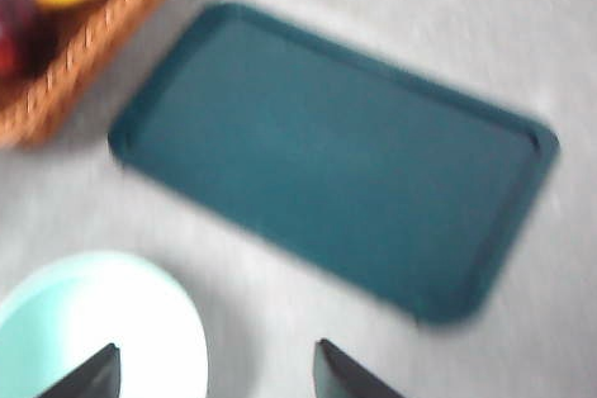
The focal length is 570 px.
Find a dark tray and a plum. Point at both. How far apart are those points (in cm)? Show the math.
Dark tray: pixel (332, 155), depth: about 38.1 cm
Plum: pixel (4, 29), depth: about 37.4 cm
Gap across the image: about 23.0 cm
Depth gap = 38.1 - 37.4 = 0.7 cm
Distance = sqrt(gap across the image^2 + depth gap^2) = sqrt(23.0^2 + 0.7^2) = 23.0 cm
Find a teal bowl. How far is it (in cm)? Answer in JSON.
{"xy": [137, 358], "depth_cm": 34.3}
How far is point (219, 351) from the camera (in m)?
0.340
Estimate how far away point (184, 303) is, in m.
0.322
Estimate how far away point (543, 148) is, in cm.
36.5
